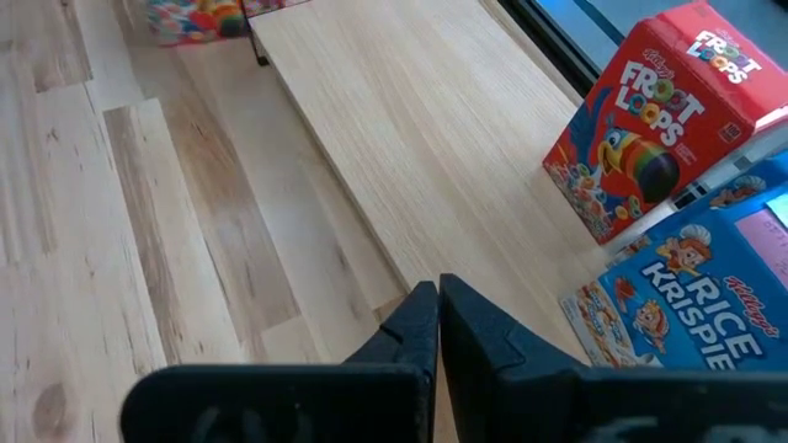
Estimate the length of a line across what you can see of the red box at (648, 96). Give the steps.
Real size ~ 7.3 cm
Endpoints: (617, 51), (702, 173)
Size in pixels = sqrt((702 - 617)**2 + (173 - 51)**2) = 149 px
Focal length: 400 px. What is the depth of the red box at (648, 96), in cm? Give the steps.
Distance = focal length * real size / size in pixels = 400 * 7.3 / 149 = 19.6 cm
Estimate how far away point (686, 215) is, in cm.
15.6
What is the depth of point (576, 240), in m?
0.268
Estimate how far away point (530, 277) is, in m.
0.253
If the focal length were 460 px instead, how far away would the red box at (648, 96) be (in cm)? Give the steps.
Distance = focal length * real size / size in pixels = 460 * 7.3 / 149 = 22.5 cm
